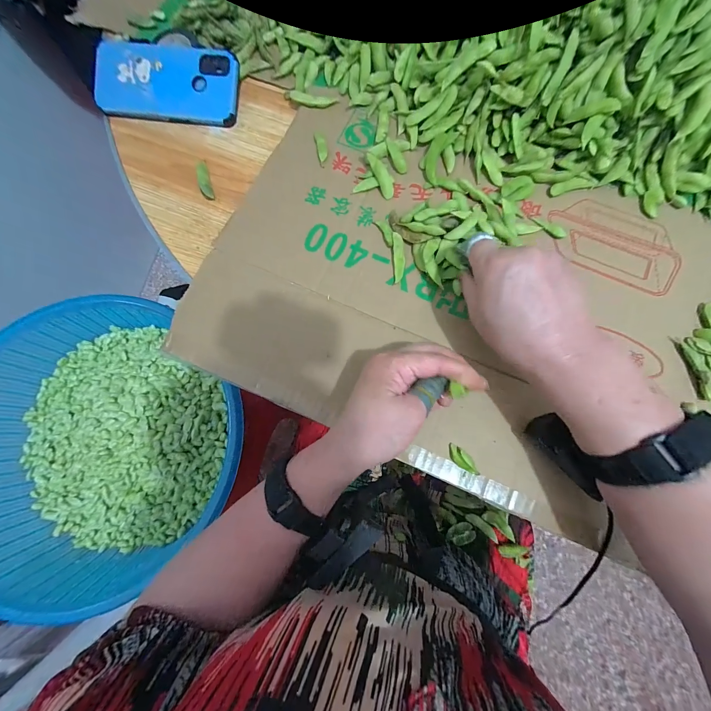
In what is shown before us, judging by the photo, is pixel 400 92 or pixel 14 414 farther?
pixel 14 414

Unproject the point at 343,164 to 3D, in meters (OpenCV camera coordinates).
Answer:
(-0.013, -0.217, 0.340)

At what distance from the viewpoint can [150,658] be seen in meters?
0.185

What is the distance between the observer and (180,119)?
0.350 meters

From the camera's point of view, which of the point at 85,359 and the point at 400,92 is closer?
the point at 400,92

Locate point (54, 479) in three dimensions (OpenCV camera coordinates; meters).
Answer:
(-0.466, 0.191, 0.463)

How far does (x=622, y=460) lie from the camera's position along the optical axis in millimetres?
191

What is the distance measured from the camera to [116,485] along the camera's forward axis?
1.428ft

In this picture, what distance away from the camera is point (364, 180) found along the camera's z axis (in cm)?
33.0

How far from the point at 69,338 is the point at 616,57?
2.539 ft

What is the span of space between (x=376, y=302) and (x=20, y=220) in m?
0.986

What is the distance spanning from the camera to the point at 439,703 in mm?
182

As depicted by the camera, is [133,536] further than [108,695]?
Yes

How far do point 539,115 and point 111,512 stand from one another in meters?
0.758

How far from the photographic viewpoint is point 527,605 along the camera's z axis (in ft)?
1.330

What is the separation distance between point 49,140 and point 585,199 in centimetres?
121.4

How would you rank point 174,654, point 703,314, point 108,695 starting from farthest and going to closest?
point 703,314
point 174,654
point 108,695

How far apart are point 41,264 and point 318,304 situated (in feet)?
3.219

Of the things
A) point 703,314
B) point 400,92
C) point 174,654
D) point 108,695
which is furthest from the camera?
point 400,92

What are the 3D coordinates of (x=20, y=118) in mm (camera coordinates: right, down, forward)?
(-799, -565, 714)

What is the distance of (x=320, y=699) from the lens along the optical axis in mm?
165

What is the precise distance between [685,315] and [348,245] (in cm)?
34.9

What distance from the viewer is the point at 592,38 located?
0.281 meters
